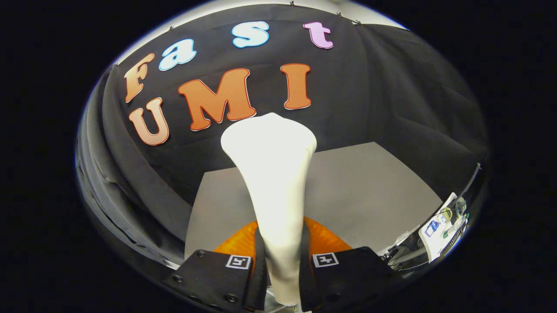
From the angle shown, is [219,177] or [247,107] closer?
[219,177]

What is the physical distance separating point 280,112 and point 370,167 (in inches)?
25.95

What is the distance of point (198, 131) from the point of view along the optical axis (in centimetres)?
65.4

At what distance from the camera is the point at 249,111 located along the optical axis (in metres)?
0.705

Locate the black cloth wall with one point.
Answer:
[391, 87]

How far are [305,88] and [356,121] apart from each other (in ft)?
1.745

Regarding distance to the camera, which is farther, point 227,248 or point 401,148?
point 401,148

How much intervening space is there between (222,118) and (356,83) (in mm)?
973

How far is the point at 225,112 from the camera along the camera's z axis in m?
0.656

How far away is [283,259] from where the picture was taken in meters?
0.095

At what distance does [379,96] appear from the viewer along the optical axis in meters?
0.759

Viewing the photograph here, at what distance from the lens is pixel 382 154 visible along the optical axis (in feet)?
1.049

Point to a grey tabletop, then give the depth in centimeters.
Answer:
[370,191], 22.2 centimeters

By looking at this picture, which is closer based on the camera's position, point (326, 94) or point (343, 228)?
point (343, 228)

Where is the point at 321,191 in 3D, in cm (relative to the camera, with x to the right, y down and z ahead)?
(7.2, 7.0, 24.7)

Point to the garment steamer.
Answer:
(272, 173)

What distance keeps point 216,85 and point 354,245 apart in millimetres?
833

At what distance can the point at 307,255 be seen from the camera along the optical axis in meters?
0.073

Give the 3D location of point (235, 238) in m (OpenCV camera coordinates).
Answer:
(-0.041, 0.079, 0.098)

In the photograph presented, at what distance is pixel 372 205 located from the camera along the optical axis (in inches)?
7.61
